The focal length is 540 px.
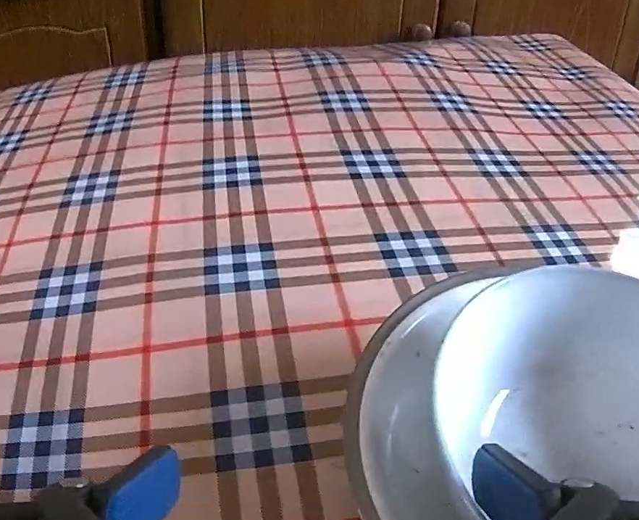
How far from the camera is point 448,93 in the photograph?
49.3 cm

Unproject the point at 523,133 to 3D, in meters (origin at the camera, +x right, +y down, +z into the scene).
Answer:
(0.181, -0.118, 0.455)

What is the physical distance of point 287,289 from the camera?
0.946ft

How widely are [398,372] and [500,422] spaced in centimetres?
4.5

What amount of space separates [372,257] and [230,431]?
0.442 ft

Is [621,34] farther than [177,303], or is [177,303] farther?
[621,34]

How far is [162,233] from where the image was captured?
12.75 inches

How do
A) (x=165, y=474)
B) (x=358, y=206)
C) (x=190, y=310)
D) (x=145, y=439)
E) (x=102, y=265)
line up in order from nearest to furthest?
(x=165, y=474) < (x=145, y=439) < (x=190, y=310) < (x=102, y=265) < (x=358, y=206)

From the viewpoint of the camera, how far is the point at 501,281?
0.591ft

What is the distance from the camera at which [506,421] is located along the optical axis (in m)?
0.179

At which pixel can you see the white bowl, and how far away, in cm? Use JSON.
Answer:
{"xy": [613, 386], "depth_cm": 17.7}

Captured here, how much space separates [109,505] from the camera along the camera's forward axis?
95 mm

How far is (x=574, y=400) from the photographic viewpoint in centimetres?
17.9

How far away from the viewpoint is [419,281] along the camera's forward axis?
0.976 feet

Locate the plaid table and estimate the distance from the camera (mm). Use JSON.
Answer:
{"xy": [222, 212], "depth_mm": 341}

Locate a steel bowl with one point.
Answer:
(385,408)

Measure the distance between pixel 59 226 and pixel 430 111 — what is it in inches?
12.49

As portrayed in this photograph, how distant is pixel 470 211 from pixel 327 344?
0.154m

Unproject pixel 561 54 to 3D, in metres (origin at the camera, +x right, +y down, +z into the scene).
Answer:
(0.315, -0.281, 0.634)

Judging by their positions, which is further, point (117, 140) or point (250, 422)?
point (117, 140)
